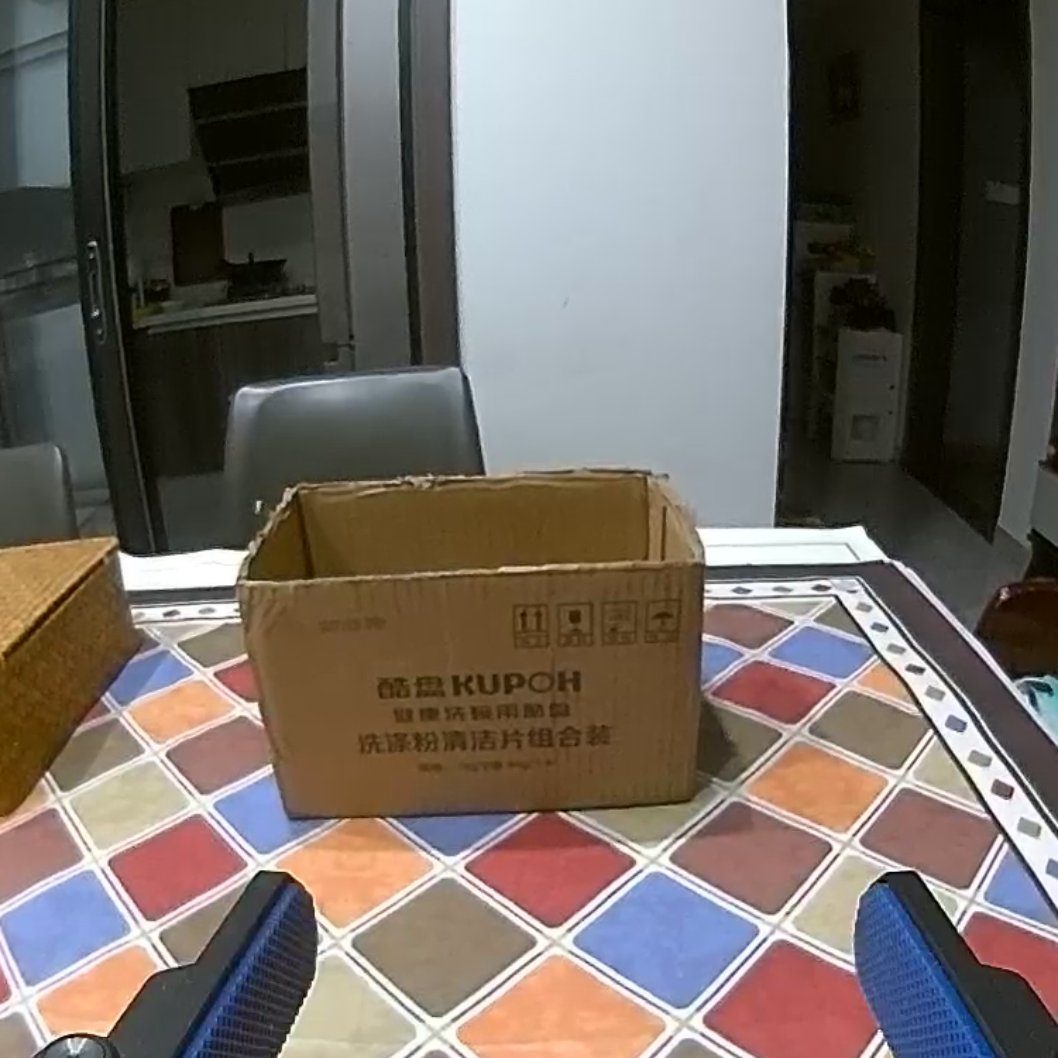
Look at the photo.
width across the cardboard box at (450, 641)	22.7 centimetres
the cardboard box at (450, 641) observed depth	42.3 centimetres
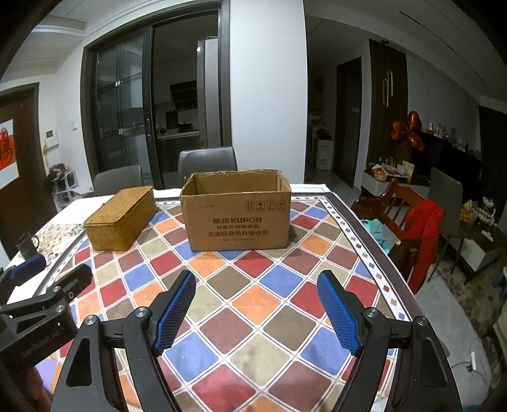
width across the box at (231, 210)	22.7 centimetres
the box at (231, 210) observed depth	40.1 centimetres
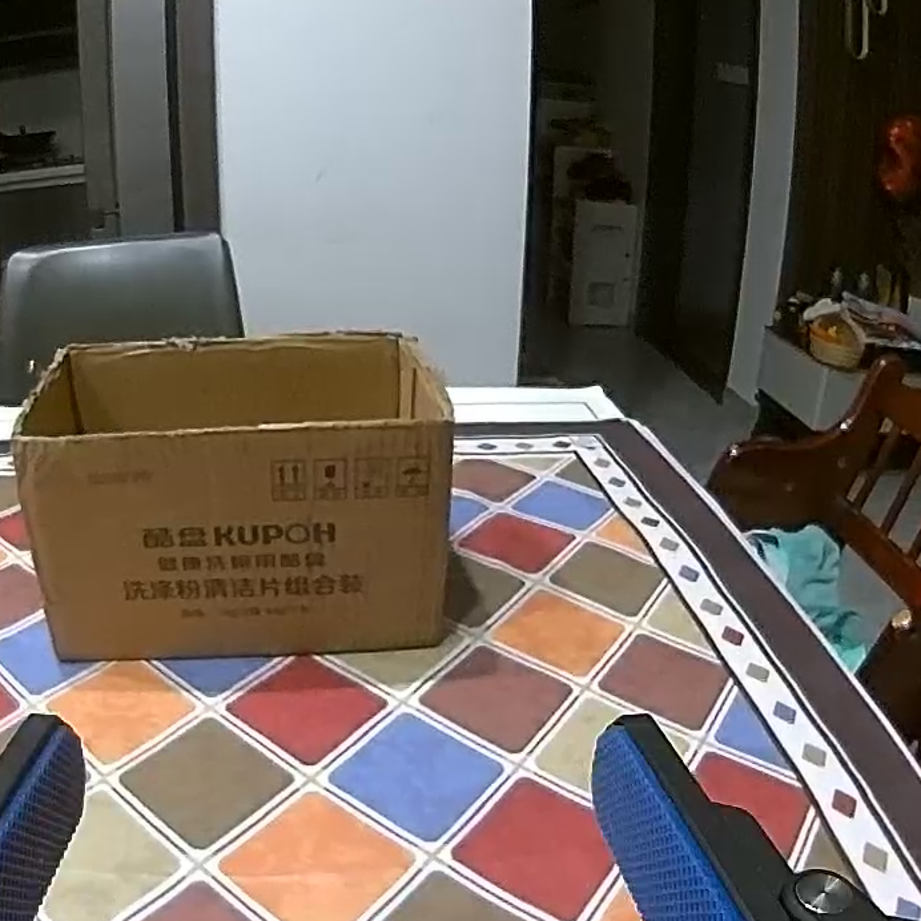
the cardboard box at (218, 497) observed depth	42.3 centimetres
